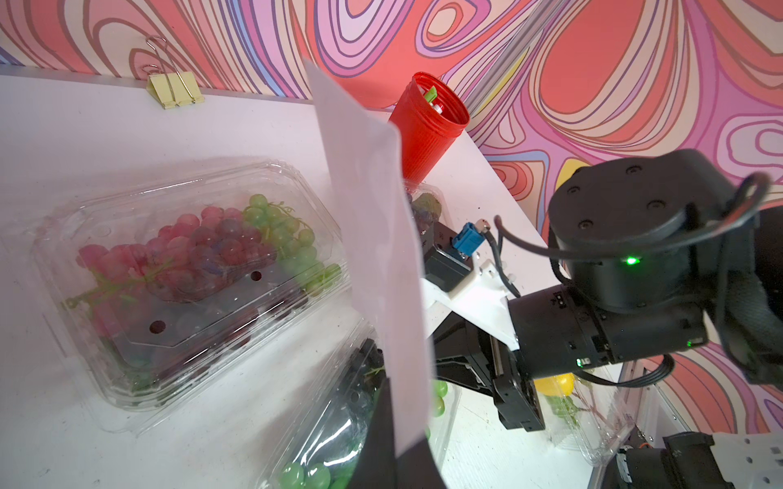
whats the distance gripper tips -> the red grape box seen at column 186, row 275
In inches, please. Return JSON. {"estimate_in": 8.3}
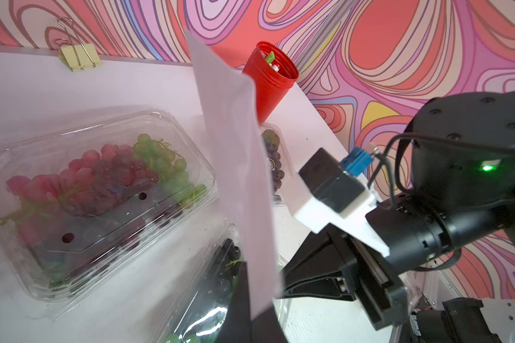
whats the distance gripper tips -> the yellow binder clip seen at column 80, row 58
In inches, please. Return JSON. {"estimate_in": 17.3}
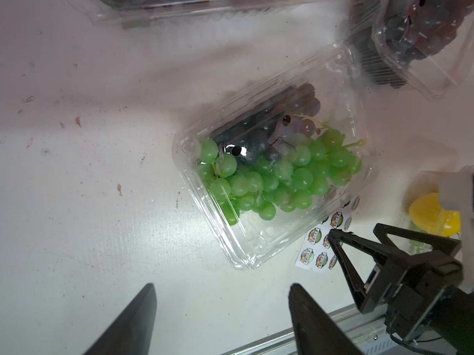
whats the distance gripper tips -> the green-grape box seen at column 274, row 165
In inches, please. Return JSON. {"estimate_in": 4.9}
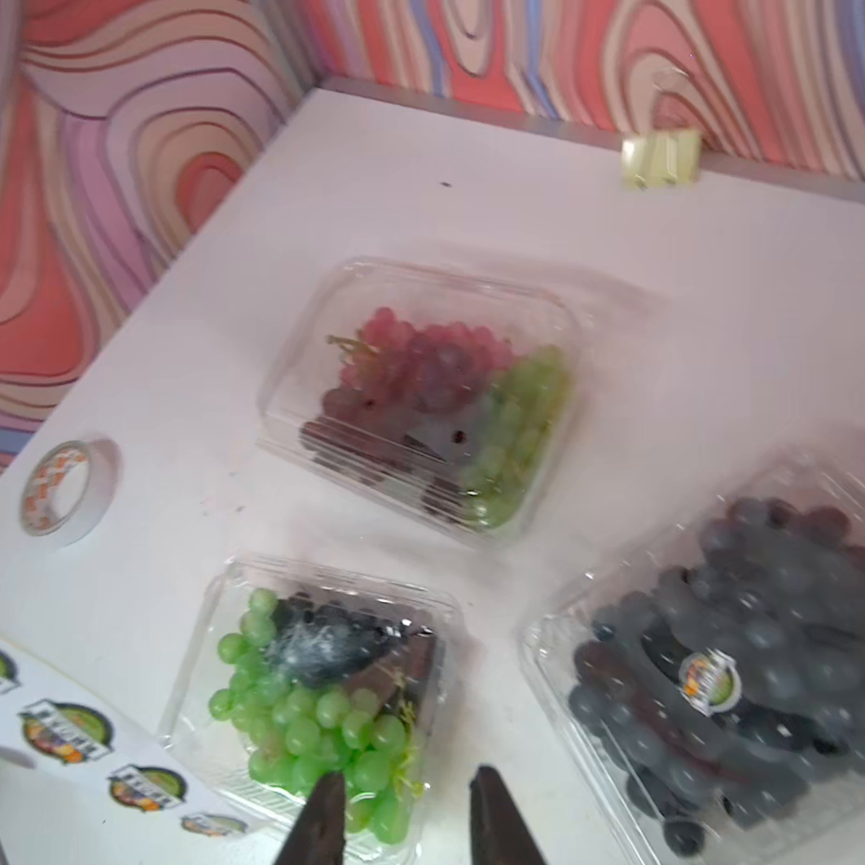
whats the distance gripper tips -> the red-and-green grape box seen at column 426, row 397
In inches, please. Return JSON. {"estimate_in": 11.2}
